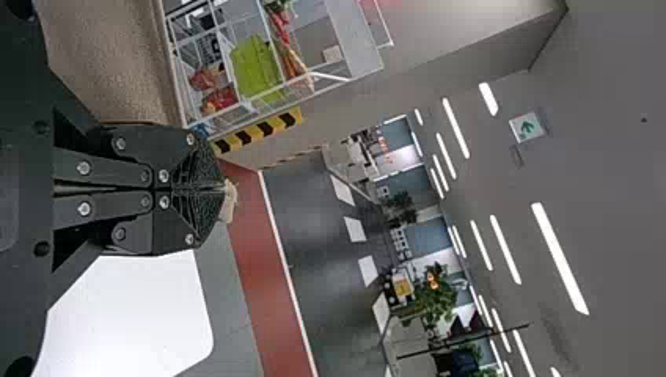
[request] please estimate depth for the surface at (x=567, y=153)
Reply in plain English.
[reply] About 2.8 meters from the camera.
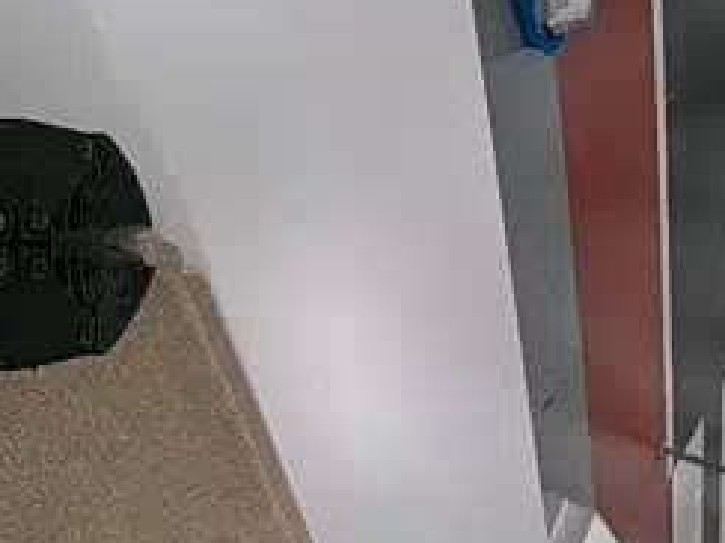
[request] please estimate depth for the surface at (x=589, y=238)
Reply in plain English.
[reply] About 2.4 meters from the camera.
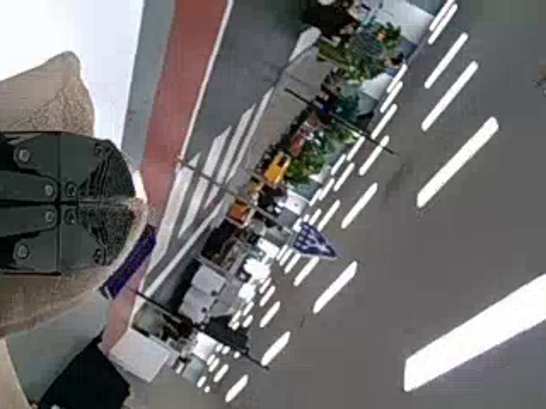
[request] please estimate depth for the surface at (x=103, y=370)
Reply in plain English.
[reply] About 4.5 meters from the camera.
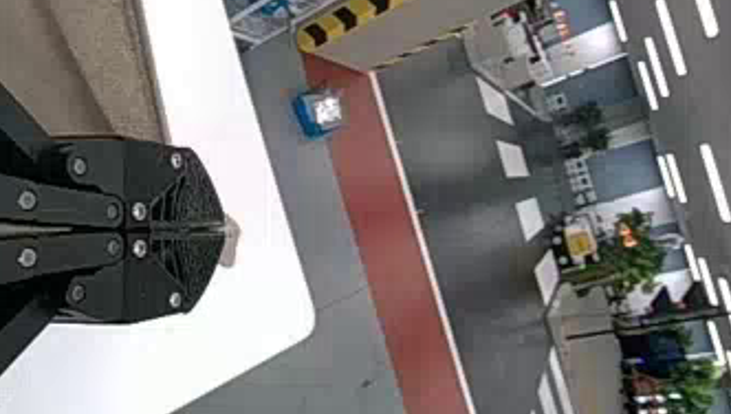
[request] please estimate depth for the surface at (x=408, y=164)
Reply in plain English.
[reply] About 3.6 meters from the camera.
